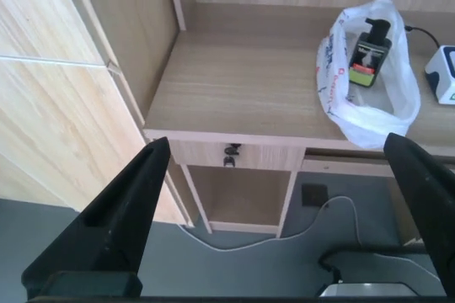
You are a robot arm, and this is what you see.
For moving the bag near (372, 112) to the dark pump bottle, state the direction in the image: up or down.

up

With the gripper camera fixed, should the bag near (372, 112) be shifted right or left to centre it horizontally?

left

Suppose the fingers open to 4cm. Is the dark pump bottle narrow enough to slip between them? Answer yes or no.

no

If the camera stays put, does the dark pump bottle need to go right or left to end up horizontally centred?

left

